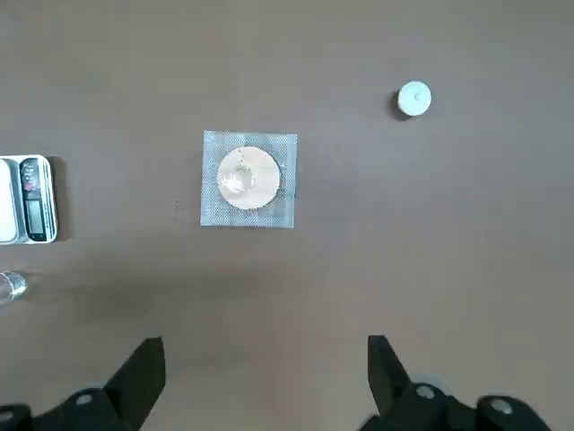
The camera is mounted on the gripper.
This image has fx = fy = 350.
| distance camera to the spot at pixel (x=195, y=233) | 0.601 meters |
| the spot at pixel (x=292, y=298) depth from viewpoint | 0.609 meters |
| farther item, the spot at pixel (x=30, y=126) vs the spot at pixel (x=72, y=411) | the spot at pixel (x=30, y=126) |
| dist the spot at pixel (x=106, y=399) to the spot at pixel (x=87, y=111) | 0.612 meters |
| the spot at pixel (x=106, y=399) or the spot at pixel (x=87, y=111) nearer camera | the spot at pixel (x=106, y=399) |
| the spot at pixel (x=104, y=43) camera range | 0.574 meters |
